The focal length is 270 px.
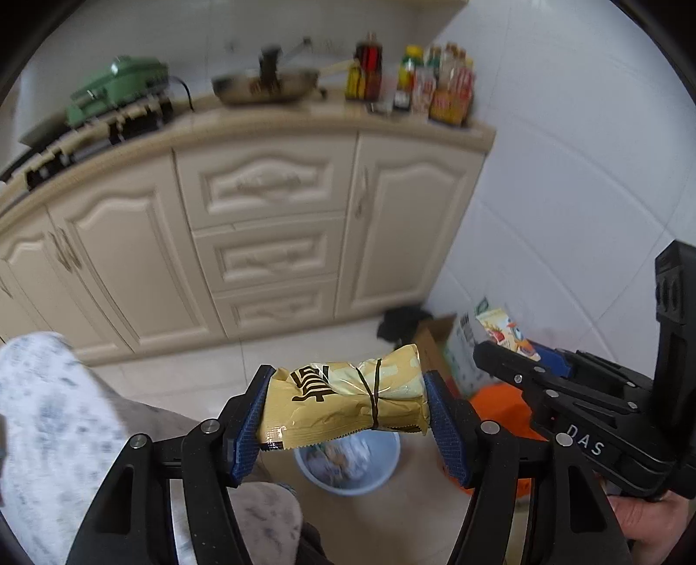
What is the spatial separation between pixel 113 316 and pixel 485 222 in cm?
127.6

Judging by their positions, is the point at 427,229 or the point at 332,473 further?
the point at 427,229

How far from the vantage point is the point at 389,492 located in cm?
76.3

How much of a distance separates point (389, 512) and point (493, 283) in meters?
0.810

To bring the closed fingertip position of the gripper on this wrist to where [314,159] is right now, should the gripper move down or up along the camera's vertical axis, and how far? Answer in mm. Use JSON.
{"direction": "up", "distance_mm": 382}

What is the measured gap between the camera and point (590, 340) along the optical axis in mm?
506

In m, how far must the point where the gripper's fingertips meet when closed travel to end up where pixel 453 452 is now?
0.065

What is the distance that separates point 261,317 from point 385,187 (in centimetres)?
60.1

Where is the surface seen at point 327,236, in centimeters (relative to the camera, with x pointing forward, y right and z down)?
(77.5, -6.6, -20.7)

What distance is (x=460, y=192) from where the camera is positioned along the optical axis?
779 millimetres

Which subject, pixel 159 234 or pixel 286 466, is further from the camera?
pixel 286 466

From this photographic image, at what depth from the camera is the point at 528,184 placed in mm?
595

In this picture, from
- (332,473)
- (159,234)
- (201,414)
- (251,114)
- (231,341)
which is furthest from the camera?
(231,341)

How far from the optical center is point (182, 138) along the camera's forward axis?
1.392 ft

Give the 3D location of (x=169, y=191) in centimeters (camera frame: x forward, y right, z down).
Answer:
(50.4, -41.7, -27.2)

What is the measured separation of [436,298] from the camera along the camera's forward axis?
112.9 centimetres

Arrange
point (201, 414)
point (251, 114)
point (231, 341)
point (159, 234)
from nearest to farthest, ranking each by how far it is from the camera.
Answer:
point (251, 114) → point (159, 234) → point (201, 414) → point (231, 341)

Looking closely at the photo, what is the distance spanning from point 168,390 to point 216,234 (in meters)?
0.646

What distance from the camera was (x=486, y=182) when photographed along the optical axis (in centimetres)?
74.0

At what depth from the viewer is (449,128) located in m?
0.611

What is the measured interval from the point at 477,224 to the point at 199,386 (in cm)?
113.2

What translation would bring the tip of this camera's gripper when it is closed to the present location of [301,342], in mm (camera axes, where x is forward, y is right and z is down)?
(965, -197, 98)

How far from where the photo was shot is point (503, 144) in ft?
2.061

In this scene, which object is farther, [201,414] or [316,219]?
[201,414]

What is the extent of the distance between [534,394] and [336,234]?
72.0cm

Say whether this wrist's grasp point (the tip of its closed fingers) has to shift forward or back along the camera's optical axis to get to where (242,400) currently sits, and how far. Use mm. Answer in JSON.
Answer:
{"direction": "back", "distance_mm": 39}

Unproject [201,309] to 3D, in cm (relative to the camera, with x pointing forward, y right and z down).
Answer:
(82.6, -49.0, 0.1)
